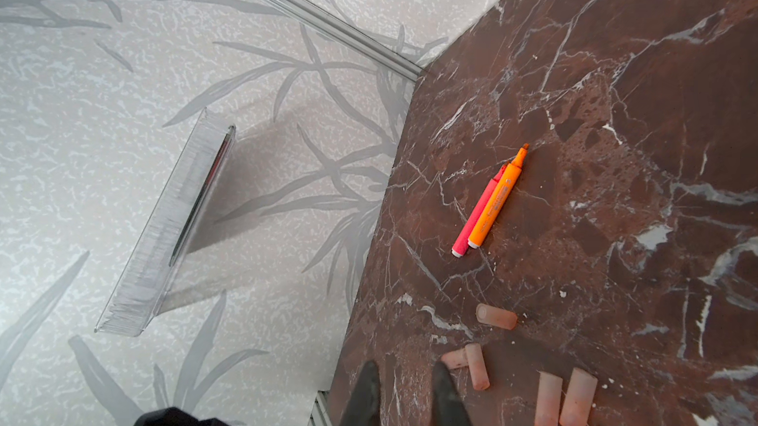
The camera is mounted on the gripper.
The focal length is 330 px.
Counting pixel columns from the left edge, does the printed orange pen at x=505, y=186 come after the middle column? Format: JSON
=> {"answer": "yes"}
As seen from the camera, a string stretched from the gripper to the pink pen at x=459, y=247 would run in which direction, left or right? Format: JSON
=> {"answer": "right"}
